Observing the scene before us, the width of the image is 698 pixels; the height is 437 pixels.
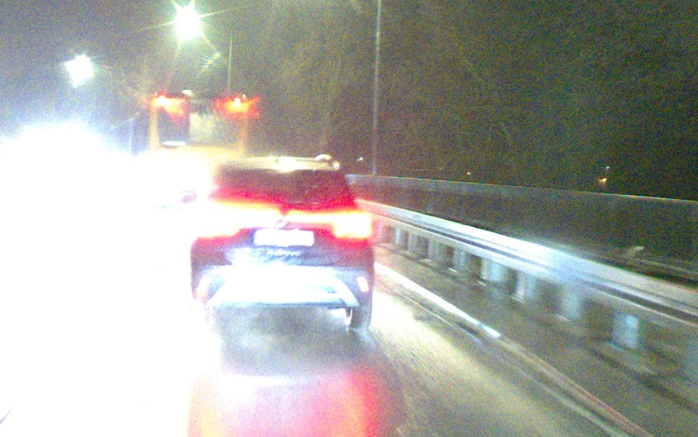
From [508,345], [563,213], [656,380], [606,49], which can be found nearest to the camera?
[656,380]

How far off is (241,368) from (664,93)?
2665cm

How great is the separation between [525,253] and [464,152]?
22602 millimetres

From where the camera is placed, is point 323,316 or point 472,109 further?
point 472,109

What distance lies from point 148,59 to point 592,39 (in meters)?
32.2

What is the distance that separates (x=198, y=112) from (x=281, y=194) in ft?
54.5

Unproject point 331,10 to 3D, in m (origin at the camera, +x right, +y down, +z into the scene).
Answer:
(-0.70, -7.75, 38.76)

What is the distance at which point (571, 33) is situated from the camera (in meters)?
33.7

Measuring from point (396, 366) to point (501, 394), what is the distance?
1274mm

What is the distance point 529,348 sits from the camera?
26.5 feet

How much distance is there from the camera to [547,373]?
7283mm

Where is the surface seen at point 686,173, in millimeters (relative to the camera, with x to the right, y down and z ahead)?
(10357, -1324, 30981)

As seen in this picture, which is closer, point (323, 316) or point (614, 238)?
point (323, 316)

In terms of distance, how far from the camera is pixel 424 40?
41.4m

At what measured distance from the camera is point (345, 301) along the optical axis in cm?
826

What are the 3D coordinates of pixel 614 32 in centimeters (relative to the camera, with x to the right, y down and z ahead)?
(885, -591, 3326)

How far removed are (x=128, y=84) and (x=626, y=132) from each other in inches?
1277

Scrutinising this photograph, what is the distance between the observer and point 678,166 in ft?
101

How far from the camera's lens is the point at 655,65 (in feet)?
114

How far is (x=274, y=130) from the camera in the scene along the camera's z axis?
813 cm

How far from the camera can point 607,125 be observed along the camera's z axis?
33840mm

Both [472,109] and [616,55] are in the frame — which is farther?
[472,109]

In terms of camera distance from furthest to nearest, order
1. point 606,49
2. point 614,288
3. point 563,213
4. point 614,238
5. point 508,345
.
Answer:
point 606,49
point 563,213
point 614,238
point 508,345
point 614,288
